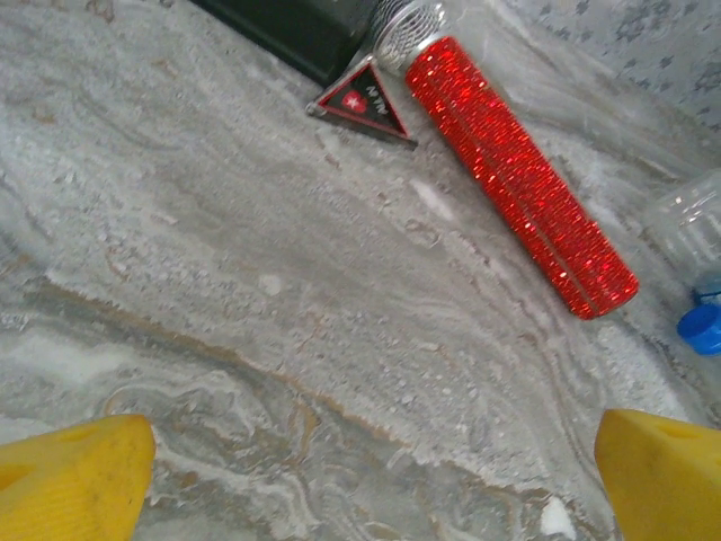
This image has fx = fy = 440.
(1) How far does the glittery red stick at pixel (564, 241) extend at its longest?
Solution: About 18.2 centimetres
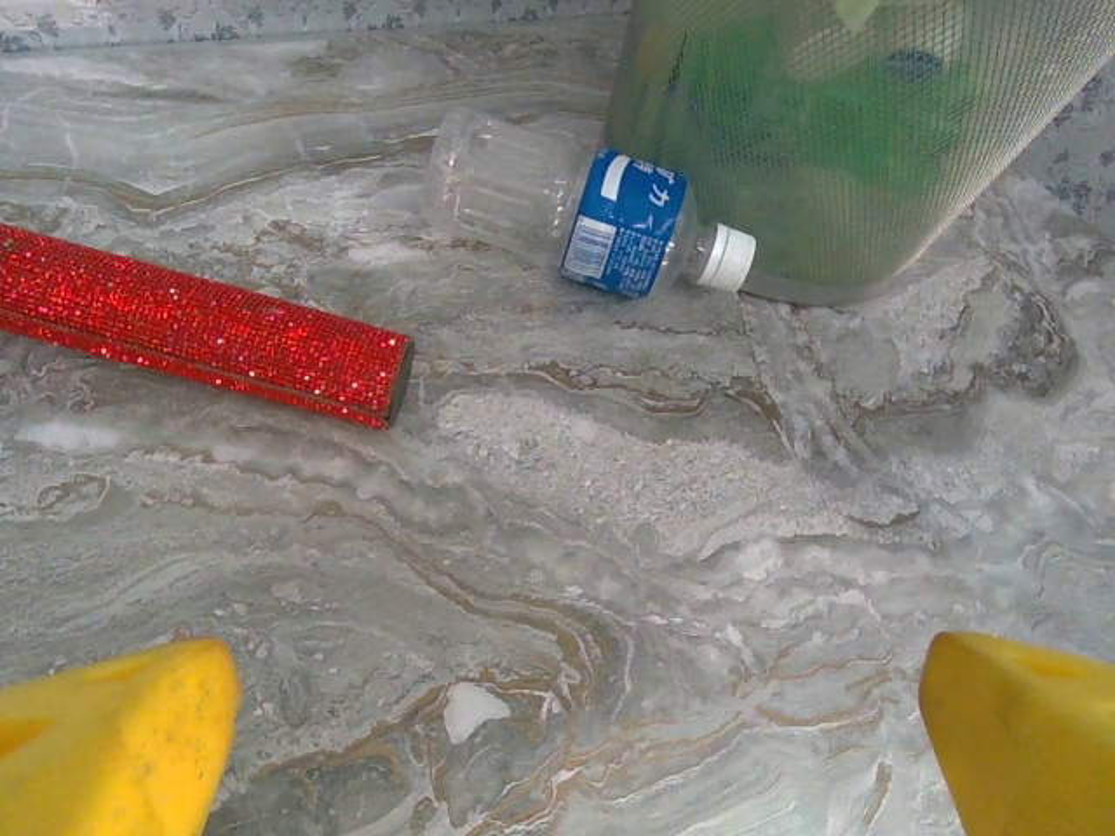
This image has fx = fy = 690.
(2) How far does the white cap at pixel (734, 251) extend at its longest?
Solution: About 2.9 centimetres
